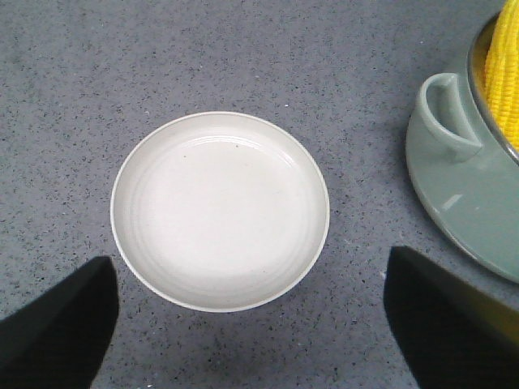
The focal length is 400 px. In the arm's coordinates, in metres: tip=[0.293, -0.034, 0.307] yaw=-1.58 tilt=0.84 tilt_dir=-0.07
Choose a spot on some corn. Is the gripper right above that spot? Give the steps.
Corn: pixel (501, 64)
Spot straight below the gripper: (223, 340)
Error right in the picture ≈ 0.207 m
Error up in the picture ≈ 0.193 m
Picture right, in the arm's axes = (cos(yaw), sin(yaw)) = (cos(-1.58), sin(-1.58)) = (-0.009, -1.000)
Picture up, in the arm's axes = (-sin(yaw), cos(yaw)) = (1.000, -0.009)
Move = error right × picture right + error up × picture up = 0.207 × (-0.009, -1.000) + 0.193 × (1.000, -0.009) = (0.191, -0.209) m
Goal = tip + move = (0.293, -0.034) + (0.191, -0.209) = (0.484, -0.243) m
Length of the move = √(0.191² + (-0.209)²) = 0.283 m
Lined up (within 0.02 m)? 0.283 ≥ 0.02, so no
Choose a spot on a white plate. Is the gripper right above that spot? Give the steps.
White plate: pixel (220, 204)
Spot straight below the gripper: (223, 340)
Error right in the picture ≈ -0.005 m
Error up in the picture ≈ 0.117 m
Picture right, in the arm's axes = (cos(yaw), sin(yaw)) = (cos(-1.58), sin(-1.58)) = (-0.009, -1.000)
Picture up, in the arm's axes = (-sin(yaw), cos(yaw)) = (1.000, -0.009)
Move = error right × picture right + error up × picture up = -0.005 × (-0.009, -1.000) + 0.117 × (1.000, -0.009) = (0.117, 0.004) m
Goal = tip + move = (0.293, -0.034) + (0.117, 0.004) = (0.410, -0.030) m
Length of the move = √(0.117² + 0.004²) = 0.117 m
Lined up (within 0.02 m)? 0.117 ≥ 0.02, so no
